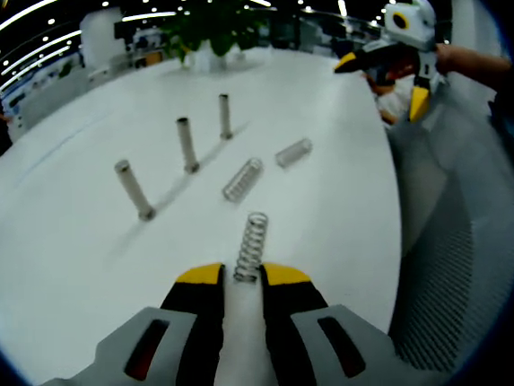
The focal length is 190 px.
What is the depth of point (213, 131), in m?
0.26
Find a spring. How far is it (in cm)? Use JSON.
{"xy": [246, 273], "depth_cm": 11.5}
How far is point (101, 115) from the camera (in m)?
0.36
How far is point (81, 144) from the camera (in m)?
0.26
